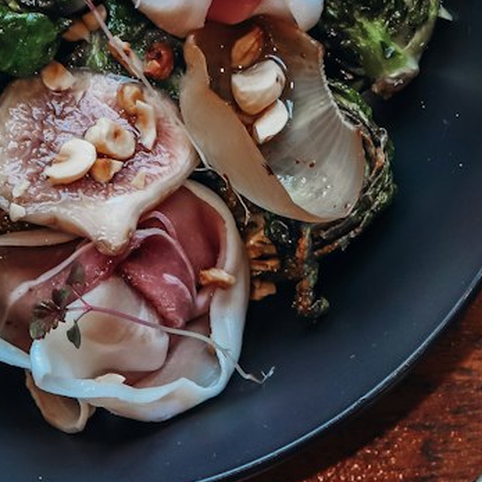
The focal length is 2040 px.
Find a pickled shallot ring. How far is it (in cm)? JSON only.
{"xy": [297, 150], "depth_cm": 43.5}
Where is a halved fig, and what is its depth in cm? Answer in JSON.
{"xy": [86, 154], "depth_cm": 42.3}
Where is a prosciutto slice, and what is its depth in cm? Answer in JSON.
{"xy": [114, 313], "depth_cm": 43.0}
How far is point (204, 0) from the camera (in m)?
0.423
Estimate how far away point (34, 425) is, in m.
0.446
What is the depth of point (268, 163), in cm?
43.5
